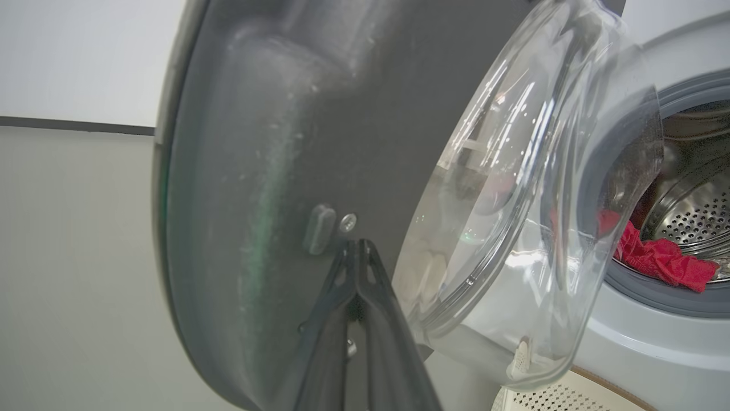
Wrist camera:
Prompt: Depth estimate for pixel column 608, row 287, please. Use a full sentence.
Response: From where the picture was taken, pixel column 608, row 287 is about 42.8 cm away.

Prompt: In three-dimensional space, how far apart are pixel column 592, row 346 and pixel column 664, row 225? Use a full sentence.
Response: The estimated distance from pixel column 664, row 225 to pixel column 592, row 346 is 38.3 cm.

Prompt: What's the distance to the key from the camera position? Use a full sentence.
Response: This photo doesn't show any key.

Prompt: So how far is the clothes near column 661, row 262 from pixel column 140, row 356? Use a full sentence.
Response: A string stretched from the clothes near column 661, row 262 to pixel column 140, row 356 would measure 89.5 cm.

